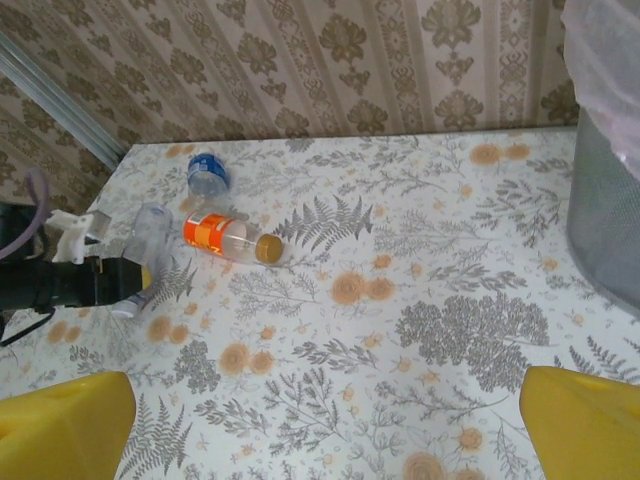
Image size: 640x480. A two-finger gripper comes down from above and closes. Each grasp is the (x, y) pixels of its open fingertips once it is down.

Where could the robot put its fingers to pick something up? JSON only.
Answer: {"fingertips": [[218, 263], [238, 216]]}

